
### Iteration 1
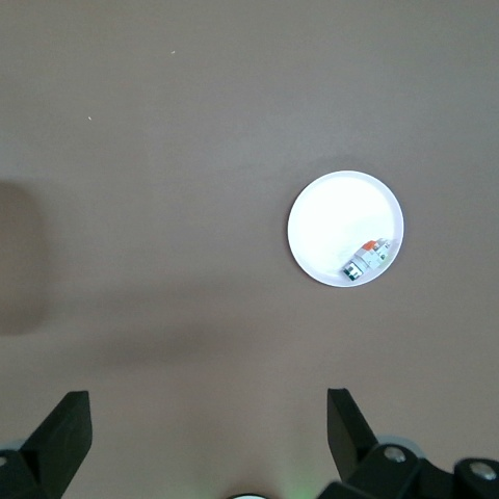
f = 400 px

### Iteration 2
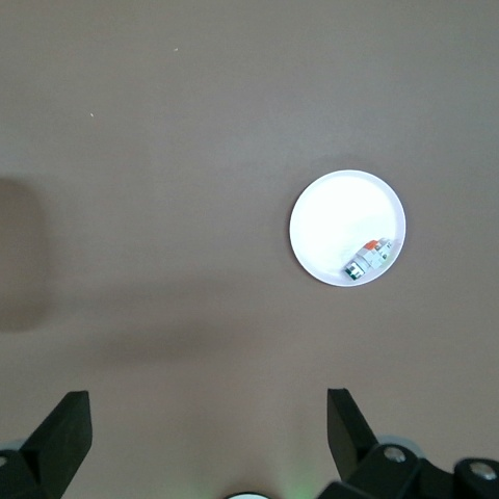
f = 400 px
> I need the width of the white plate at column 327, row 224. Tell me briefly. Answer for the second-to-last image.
Roughly 0.186 m.
